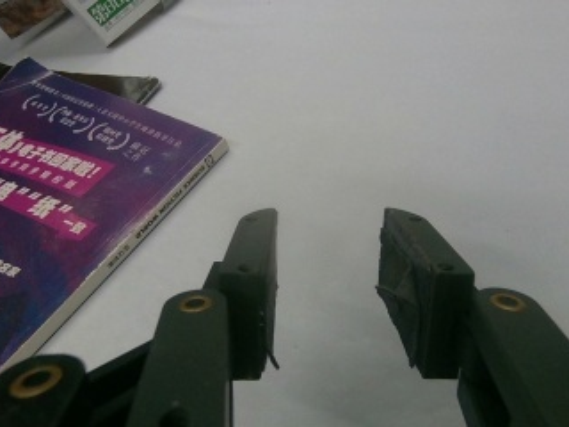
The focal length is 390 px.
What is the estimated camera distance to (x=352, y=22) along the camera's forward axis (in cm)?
25.1

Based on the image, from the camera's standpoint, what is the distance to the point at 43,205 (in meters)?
0.182

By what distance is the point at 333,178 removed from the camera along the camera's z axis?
0.571 feet

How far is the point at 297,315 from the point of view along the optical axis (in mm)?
139

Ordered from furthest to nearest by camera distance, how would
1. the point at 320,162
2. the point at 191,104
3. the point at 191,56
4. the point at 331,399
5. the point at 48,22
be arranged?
the point at 48,22 → the point at 191,56 → the point at 191,104 → the point at 320,162 → the point at 331,399

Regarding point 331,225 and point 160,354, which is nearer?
point 160,354

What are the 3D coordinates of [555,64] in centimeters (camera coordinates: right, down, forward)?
(13.4, -7.3, 18.6)

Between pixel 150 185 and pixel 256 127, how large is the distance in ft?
0.211

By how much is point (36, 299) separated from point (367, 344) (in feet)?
0.413

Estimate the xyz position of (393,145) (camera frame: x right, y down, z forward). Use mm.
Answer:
(51, -32, 178)

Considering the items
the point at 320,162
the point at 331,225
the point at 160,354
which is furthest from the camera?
the point at 320,162

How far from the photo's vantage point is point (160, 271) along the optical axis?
164 millimetres

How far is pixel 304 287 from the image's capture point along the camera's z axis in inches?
5.71

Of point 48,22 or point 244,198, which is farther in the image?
point 48,22

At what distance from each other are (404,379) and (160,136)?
15.7 centimetres

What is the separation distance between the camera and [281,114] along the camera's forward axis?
0.687 feet

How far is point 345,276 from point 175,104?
0.160 m

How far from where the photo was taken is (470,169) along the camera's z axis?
0.525 ft

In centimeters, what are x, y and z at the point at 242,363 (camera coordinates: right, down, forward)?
(-0.8, 3.0, 7.7)

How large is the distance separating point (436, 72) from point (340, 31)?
0.077 meters

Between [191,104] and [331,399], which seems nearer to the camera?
[331,399]

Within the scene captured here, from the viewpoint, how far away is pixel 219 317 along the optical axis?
0.066 m

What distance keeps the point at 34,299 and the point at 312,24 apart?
22.8 cm
